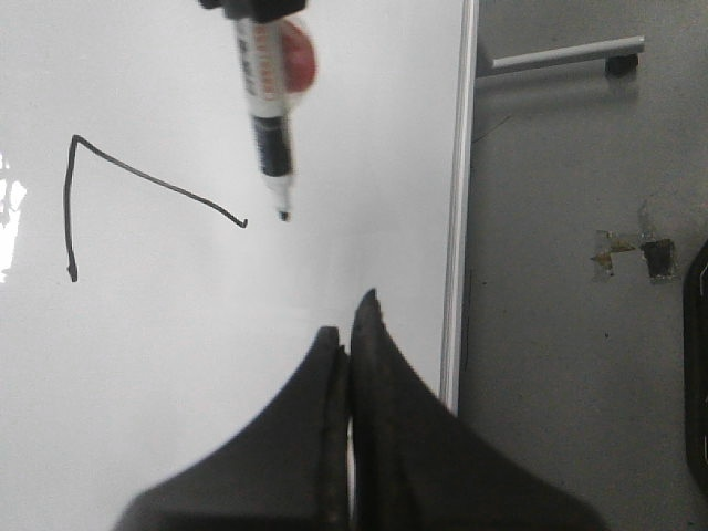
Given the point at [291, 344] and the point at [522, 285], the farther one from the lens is the point at [522, 285].
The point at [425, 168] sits 16.1 inches from the camera.
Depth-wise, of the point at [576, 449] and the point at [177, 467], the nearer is the point at [177, 467].
